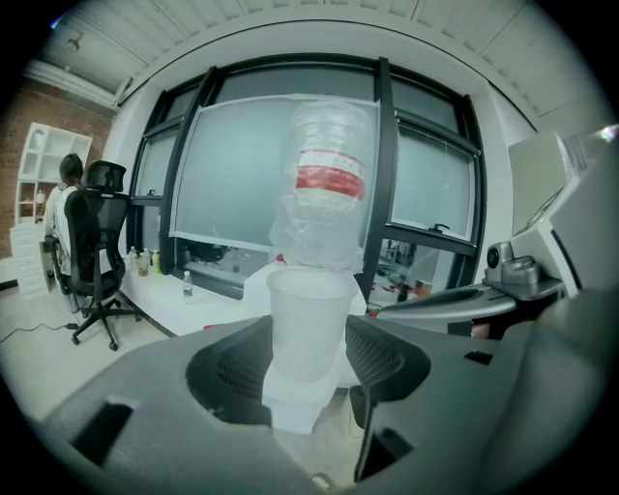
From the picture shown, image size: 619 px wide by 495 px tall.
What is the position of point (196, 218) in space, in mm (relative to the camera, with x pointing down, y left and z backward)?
(-227, 927, -1005)

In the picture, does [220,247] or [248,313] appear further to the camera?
[220,247]

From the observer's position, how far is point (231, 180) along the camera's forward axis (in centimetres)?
93.6

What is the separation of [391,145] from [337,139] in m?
0.71

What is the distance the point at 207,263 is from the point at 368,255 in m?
1.26

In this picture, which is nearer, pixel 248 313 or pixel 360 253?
pixel 248 313

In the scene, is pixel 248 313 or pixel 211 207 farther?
pixel 211 207

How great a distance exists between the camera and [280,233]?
36.5 cm

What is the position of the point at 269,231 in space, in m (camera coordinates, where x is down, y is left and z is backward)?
(-0.102, 0.277, -0.955)

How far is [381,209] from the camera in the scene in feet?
2.56

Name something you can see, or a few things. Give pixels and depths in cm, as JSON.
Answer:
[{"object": "cup", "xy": [308, 324], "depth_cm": 8.2}]

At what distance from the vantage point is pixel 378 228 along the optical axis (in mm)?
796

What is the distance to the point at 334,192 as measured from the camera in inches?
12.52

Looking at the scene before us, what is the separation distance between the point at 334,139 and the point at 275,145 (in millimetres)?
786

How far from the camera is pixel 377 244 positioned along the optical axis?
0.81 m

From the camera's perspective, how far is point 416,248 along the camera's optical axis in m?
1.07

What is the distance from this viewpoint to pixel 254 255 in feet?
3.43

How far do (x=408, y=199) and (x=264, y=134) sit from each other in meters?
1.09
